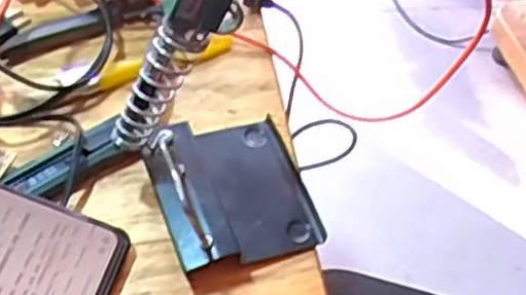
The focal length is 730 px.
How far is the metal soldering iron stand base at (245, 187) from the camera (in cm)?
49.4
